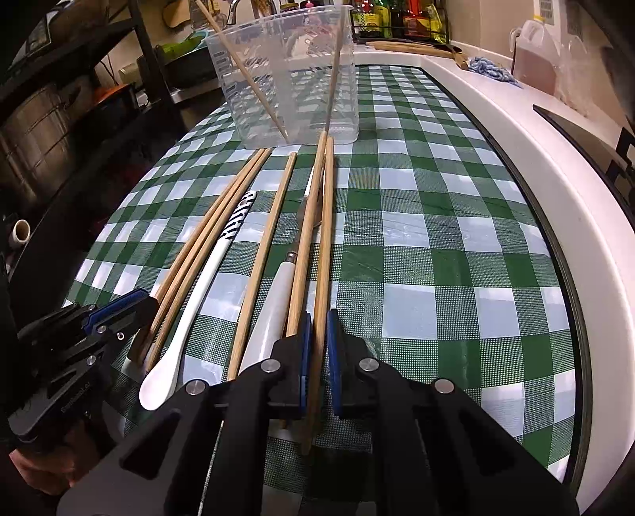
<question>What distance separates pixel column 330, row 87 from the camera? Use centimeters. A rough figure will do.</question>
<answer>About 20 centimeters</answer>
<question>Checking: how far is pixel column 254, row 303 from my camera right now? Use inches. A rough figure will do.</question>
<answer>About 6 inches</answer>
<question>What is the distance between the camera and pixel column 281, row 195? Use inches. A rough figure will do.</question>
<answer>About 8 inches</answer>
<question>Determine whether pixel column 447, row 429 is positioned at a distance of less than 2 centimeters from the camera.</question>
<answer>No</answer>
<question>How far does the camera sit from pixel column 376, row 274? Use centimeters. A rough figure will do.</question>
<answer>About 14 centimeters</answer>
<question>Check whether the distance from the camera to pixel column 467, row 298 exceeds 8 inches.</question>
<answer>No</answer>
